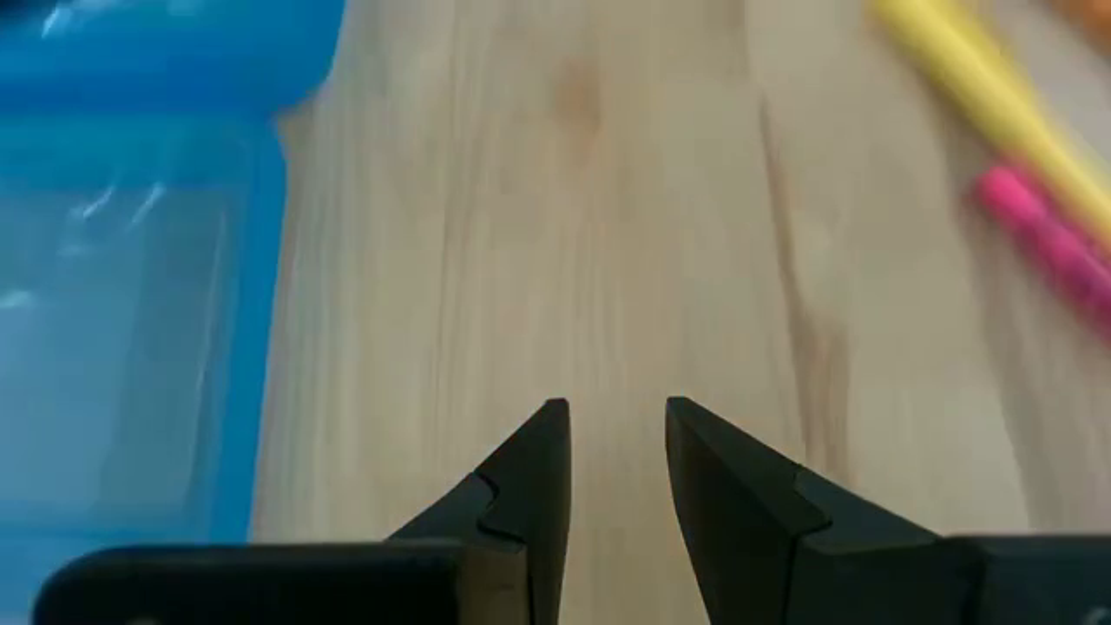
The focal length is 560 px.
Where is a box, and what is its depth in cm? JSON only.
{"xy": [131, 261], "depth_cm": 16.5}
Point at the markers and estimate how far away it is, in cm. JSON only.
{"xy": [1025, 158], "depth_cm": 14.1}
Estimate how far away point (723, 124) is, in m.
0.157
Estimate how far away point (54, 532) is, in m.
0.145
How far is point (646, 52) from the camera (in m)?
0.166
